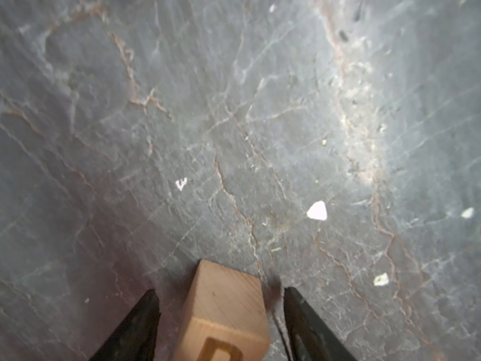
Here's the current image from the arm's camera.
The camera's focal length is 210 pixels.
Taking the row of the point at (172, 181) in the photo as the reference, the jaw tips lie below it.
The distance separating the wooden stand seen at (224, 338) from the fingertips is 2.4 centimetres.
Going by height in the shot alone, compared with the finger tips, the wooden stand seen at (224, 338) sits lower.
